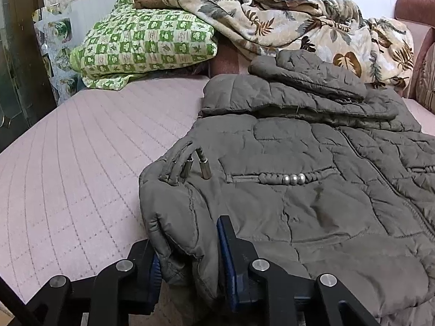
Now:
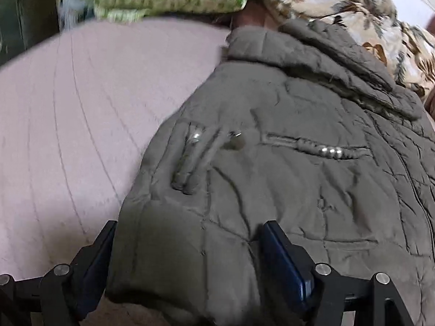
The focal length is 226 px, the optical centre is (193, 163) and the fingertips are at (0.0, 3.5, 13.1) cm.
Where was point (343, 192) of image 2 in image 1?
[307, 208]
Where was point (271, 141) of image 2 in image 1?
[234, 179]
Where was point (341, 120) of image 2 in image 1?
[306, 149]
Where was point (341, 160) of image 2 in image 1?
[306, 184]
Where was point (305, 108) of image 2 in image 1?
[270, 147]
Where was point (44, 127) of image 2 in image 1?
[56, 198]
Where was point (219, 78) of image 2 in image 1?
[191, 137]
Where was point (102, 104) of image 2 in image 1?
[99, 172]
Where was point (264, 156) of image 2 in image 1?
[228, 190]
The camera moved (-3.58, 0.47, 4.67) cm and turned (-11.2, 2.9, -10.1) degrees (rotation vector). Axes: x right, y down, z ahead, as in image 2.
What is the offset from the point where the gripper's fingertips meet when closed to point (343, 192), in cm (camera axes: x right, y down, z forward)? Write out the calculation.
Match in image 1: (307, 208)
Lens distortion: too large to triangulate
Estimated depth ≈ 15.3 cm
Right of the camera ≈ 12.2 cm
Down from the camera ≈ 2.3 cm
From the fingertips = (right, down, depth) − fingertips = (12.2, 2.3, 15.3) − (0.0, 3.5, 13.1) = (12.2, -1.2, 2.2) cm
Between the fingers? no
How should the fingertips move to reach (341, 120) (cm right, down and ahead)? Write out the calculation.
Match in image 1: (306, 149)
Lens distortion: too large to triangulate
Estimated depth ≈ 22.7 cm
Right of the camera ≈ 17.9 cm
Down from the camera ≈ -5.3 cm
From the fingertips = (right, down, depth) − fingertips = (17.9, -5.3, 22.7) − (0.0, 3.5, 13.1) = (17.9, -8.8, 9.6) cm
Between the fingers? no
